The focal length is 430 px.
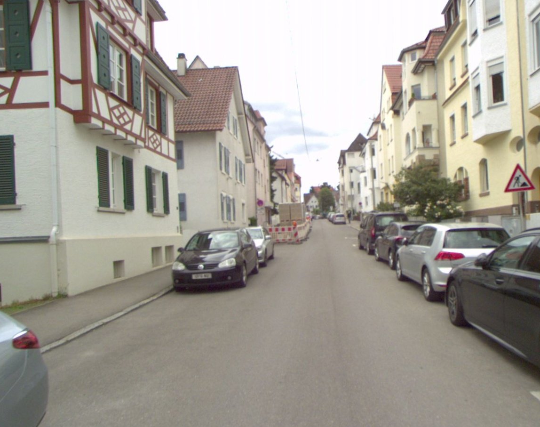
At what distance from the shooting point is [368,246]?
58.0 ft

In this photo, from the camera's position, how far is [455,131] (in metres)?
23.6

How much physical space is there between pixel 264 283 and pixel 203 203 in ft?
44.9

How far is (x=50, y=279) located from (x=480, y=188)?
58.4 ft

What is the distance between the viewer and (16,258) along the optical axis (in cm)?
1010

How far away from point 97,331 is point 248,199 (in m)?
26.8

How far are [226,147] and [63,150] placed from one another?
1715 cm

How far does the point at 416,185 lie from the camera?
23.2m

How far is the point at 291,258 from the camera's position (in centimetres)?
1849

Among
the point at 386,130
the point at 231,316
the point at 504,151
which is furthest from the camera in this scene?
the point at 386,130

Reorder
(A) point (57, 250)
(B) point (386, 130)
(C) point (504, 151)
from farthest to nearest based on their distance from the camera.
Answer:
(B) point (386, 130) > (C) point (504, 151) > (A) point (57, 250)

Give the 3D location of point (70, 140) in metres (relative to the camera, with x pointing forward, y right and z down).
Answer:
(10.75, -4.63, -1.68)

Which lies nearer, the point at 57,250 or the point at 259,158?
the point at 57,250

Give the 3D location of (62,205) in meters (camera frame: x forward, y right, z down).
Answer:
(10.86, -4.89, -0.18)

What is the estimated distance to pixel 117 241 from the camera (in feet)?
41.4

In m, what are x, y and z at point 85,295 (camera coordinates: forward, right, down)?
(10.70, -4.33, 1.97)

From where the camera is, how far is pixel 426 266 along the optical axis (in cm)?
763

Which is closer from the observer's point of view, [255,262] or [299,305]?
[299,305]

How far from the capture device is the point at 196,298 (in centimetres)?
1033

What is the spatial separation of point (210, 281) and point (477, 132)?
13797 mm

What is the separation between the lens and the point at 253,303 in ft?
29.8

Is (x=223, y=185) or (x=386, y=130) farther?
(x=386, y=130)

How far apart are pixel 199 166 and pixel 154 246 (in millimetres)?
10734
